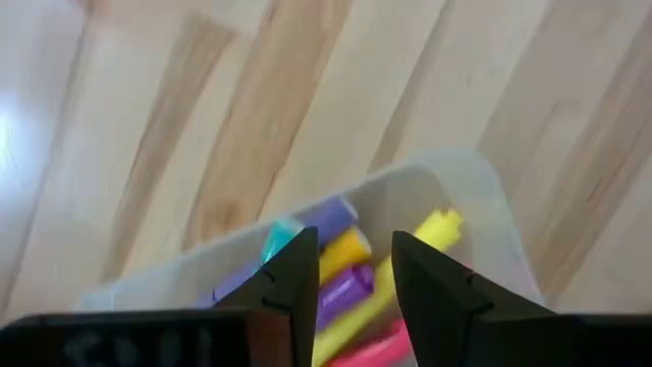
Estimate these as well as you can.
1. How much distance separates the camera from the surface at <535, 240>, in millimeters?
Estimated at 182 millimeters.
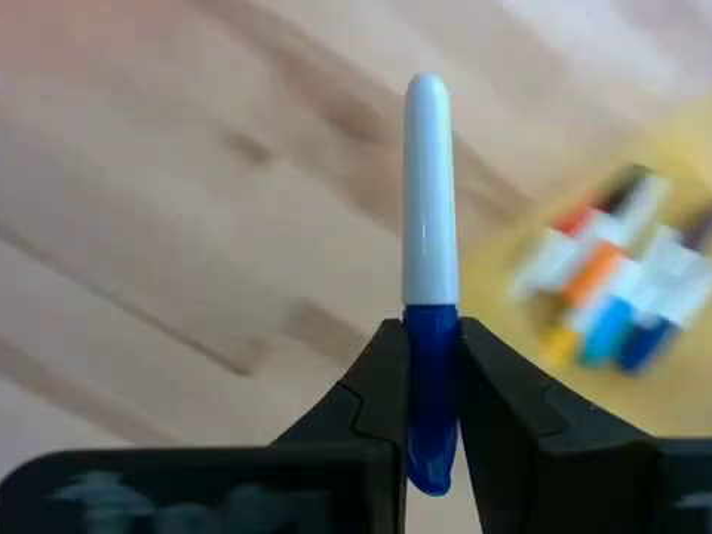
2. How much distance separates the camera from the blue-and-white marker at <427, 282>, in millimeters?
Estimated at 98 millimeters.
